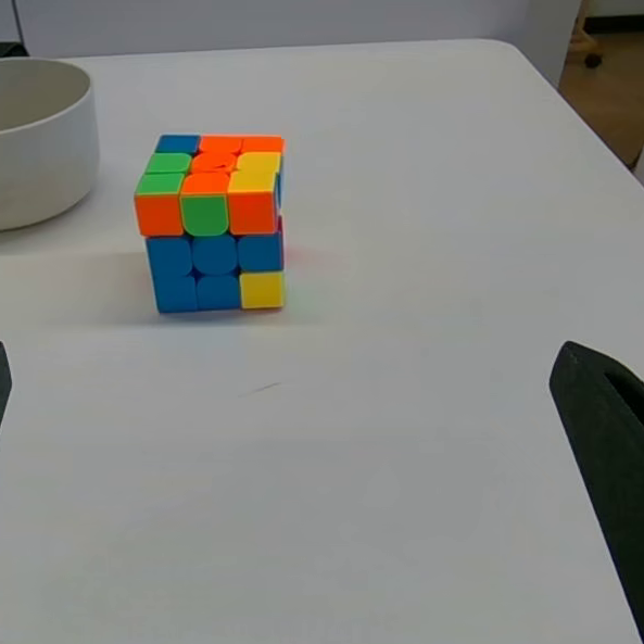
Question: Hey, how wide's the colour cube @ <209, 182>?
A) 24.1 cm
B) 5.8 cm
C) 11.8 cm
D) 49.4 cm
Answer: B

Question: depth check: the colour cube @ <209, 182> vs the bowl @ <7, 99>, which is farther
A) the colour cube
B) the bowl
Answer: B

Question: How much is the distance from the bowl @ <7, 99> to the colour cube @ <209, 182>?
A) 74.5 cm
B) 38.5 cm
C) 19.9 cm
D) 144.2 cm
Answer: C

